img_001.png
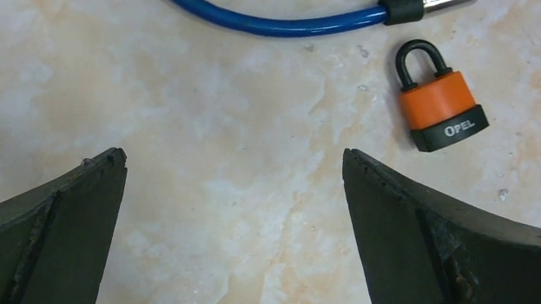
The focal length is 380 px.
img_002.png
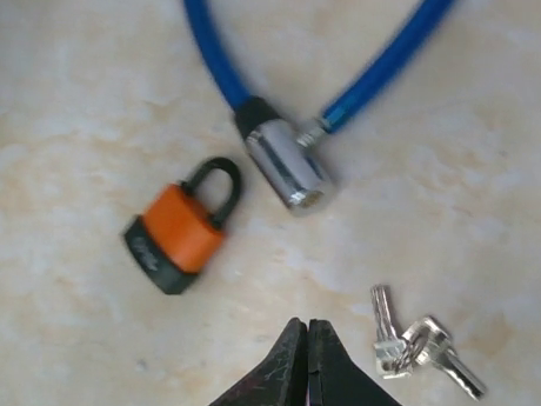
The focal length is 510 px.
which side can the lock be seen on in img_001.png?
Right.
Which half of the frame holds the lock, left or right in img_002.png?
Left.
